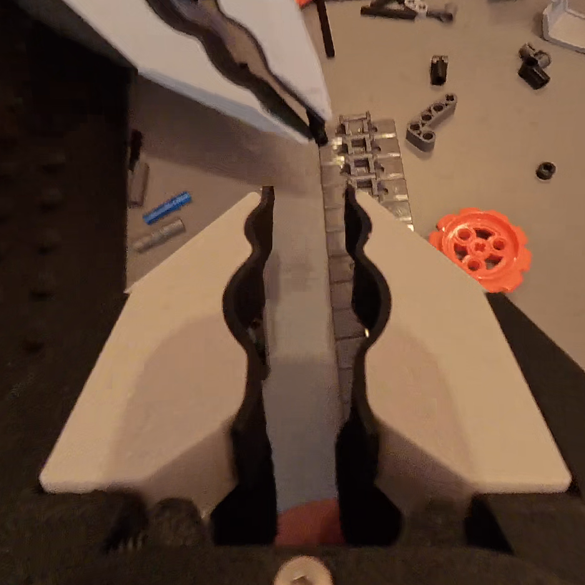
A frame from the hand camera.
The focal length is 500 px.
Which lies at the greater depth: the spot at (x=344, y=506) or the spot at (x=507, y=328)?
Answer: the spot at (x=344, y=506)
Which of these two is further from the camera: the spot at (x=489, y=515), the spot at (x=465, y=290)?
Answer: the spot at (x=465, y=290)
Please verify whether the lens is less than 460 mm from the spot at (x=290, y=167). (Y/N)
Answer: Y
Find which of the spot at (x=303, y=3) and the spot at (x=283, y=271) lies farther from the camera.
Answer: the spot at (x=303, y=3)
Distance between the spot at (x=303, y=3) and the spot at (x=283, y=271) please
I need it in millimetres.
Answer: 176 mm
